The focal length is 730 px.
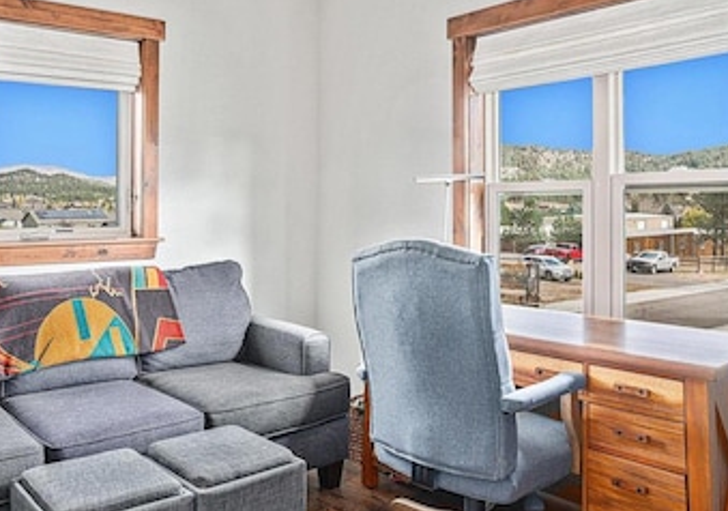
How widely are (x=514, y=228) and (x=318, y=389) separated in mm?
1258

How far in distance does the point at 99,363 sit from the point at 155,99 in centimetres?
140

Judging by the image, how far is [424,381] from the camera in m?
2.32

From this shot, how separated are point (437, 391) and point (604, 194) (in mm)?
1384

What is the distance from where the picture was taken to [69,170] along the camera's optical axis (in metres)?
3.46

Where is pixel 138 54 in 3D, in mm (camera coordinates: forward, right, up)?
(3546, -1149, 1025)

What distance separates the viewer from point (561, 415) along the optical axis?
267 cm

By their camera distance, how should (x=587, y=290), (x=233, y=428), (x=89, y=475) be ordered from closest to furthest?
(x=89, y=475), (x=233, y=428), (x=587, y=290)

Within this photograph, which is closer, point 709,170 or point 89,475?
point 89,475

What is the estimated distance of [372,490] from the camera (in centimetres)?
321

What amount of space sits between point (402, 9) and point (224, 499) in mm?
2713

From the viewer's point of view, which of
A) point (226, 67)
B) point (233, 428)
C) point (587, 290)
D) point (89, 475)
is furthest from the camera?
point (226, 67)

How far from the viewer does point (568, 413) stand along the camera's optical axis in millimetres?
2620

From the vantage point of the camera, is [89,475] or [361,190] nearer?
[89,475]

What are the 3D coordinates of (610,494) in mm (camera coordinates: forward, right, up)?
(2476, 763, -753)

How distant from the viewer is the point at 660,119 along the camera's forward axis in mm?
3067

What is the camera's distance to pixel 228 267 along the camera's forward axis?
3.65 m

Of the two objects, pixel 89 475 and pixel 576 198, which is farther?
pixel 576 198

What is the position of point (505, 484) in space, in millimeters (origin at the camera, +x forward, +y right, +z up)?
(2267, 405, -673)

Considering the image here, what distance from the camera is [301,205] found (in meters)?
4.34

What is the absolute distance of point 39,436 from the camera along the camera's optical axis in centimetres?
237

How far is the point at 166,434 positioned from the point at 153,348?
666mm

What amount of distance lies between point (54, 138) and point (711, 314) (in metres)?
2.96
